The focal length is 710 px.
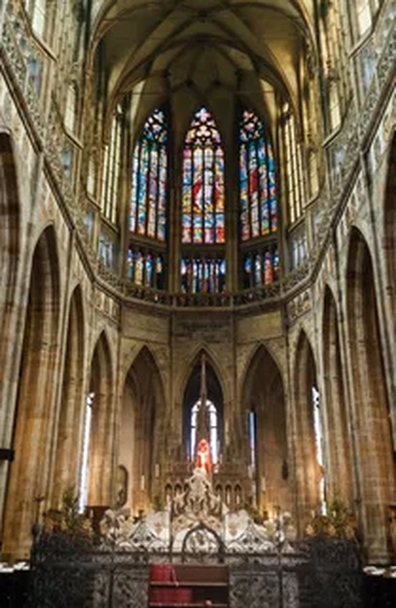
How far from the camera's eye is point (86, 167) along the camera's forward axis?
25683mm

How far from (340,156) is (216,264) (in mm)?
12166

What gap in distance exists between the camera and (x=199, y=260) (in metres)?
34.1

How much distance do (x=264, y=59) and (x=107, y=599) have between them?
26280 millimetres

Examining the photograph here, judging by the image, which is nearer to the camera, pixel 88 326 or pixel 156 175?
pixel 88 326

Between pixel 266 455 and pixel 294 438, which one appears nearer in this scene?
pixel 294 438

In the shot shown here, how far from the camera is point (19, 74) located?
1615 centimetres

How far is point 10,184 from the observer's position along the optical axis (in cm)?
1667

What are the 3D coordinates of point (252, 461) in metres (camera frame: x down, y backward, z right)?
(7.20, -33.93, 2.54)

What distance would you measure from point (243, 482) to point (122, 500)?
6.21 meters

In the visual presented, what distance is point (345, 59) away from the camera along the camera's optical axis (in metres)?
21.0

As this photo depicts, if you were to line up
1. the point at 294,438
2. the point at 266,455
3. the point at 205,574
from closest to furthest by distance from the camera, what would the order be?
the point at 205,574
the point at 294,438
the point at 266,455

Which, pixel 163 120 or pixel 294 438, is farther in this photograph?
pixel 163 120

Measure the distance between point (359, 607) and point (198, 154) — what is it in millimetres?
28852

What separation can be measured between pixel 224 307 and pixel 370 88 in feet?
54.1

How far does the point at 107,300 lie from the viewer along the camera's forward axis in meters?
29.7

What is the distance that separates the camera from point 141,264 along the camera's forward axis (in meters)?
33.1

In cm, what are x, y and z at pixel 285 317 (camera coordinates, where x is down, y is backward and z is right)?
(51, -3064, 372)

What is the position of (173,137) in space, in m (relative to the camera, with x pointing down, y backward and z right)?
(-8.46, -35.29, -1.25)

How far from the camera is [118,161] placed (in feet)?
108

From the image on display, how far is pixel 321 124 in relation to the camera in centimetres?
2528

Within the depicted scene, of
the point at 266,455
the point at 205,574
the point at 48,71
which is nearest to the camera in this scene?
the point at 205,574

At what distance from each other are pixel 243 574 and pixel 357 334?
40.1 ft
